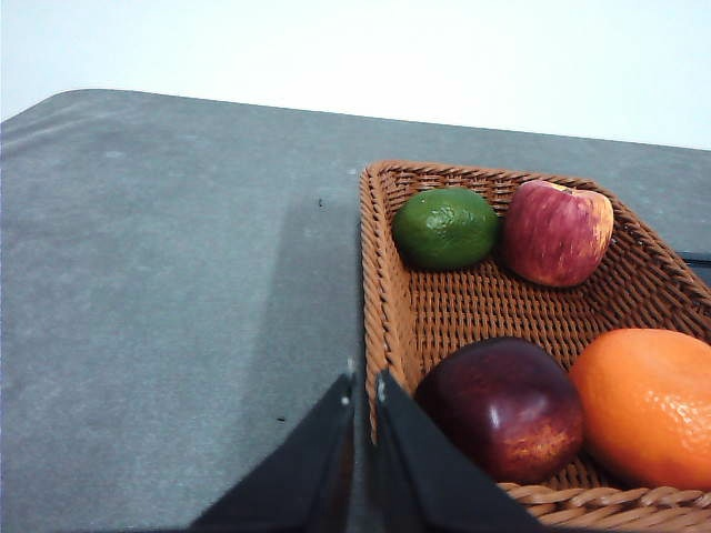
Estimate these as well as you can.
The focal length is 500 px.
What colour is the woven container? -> Brown
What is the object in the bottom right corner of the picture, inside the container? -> An orange
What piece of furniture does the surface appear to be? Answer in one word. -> Table
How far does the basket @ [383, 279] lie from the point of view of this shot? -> 25.8cm
